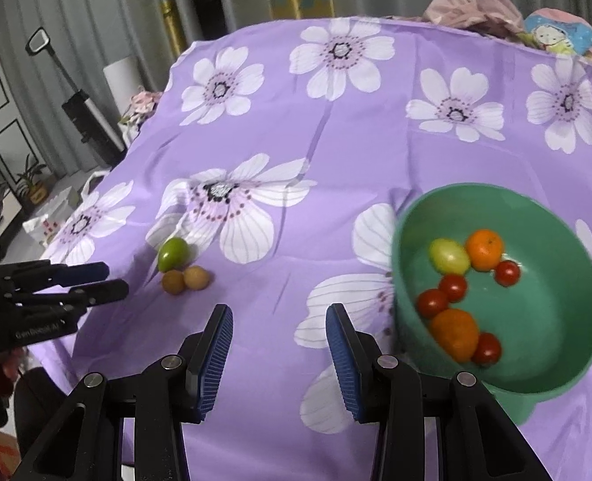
distance camera to point (469, 66) - 39.8 centimetres
dist point (380, 252) to point (469, 66) - 50.0 centimetres
closer one (point (277, 105), point (283, 298)) - point (283, 298)
estimated 3D distance, point (283, 298) to point (277, 105) - 46.4 centimetres
depth reading for point (264, 389) - 18.0 centimetres
depth to point (219, 278) - 26.7 centimetres
point (380, 252) distance from viewpoint - 22.8 centimetres
